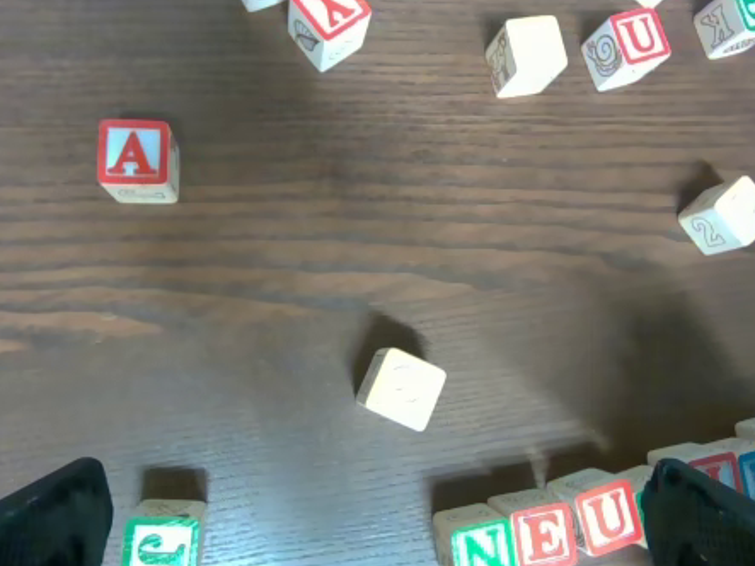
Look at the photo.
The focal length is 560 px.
fingertips—the plain-faced cube @ 403,386 distance?
=> 0.162 m
Give the distance from the end effector fingertips to the green-lettered cube @ 161,553.
=> 0.176 m
